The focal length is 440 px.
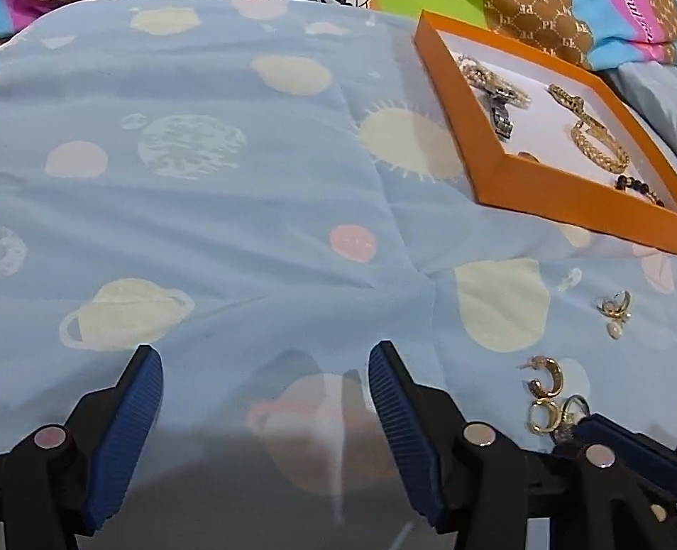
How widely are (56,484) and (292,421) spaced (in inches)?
3.05

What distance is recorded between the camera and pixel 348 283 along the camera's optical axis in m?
0.164

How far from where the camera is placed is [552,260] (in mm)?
199

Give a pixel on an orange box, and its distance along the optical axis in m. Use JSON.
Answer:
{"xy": [582, 201], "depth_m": 0.212}

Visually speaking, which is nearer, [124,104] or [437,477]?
[437,477]

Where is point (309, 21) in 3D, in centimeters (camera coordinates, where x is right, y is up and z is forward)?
(-1.6, 19.6, 29.8)

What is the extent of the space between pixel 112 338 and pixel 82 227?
0.050 metres

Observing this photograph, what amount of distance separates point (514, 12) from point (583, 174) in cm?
27.4

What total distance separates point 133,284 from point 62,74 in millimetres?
158

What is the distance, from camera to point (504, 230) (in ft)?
0.679

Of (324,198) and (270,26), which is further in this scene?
(270,26)

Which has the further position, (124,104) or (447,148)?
(447,148)

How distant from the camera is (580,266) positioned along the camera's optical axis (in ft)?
0.676

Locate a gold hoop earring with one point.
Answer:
(543,375)

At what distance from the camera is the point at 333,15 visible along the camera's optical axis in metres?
0.316

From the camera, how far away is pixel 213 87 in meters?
0.216

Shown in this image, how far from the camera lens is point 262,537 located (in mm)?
106

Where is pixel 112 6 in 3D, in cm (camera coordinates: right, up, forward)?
(-16.9, 20.9, 25.9)

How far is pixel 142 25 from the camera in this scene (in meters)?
0.245
